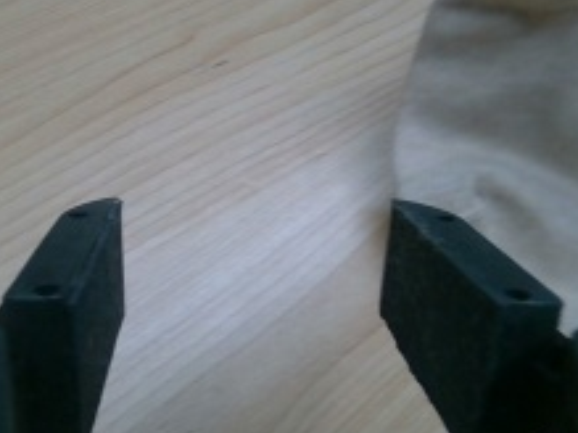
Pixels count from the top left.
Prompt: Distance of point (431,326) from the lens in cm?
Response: 9.0

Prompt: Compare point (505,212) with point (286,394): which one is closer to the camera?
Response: point (286,394)

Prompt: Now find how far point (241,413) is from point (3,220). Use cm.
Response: 9.5

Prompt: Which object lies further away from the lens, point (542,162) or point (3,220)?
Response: point (542,162)

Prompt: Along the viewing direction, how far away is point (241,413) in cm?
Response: 14.7

